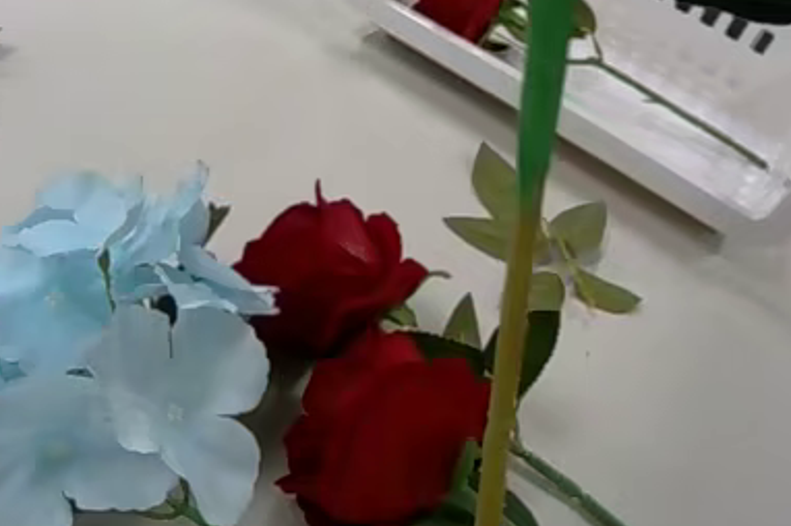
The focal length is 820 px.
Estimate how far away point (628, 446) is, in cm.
38.9
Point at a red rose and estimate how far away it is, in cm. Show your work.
Pixel: (373, 440)
Edge pixels: (296, 497), (468, 368)
Apparent span = √((468 − 296)² + (497 − 368)²) = 215 px
Real span ≈ 7.8 cm
Distance from the camera = focal length × real span / apparent span = 820 × 7.8 / 215 = 29.7 cm
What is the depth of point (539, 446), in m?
0.371
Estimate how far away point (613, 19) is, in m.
0.765
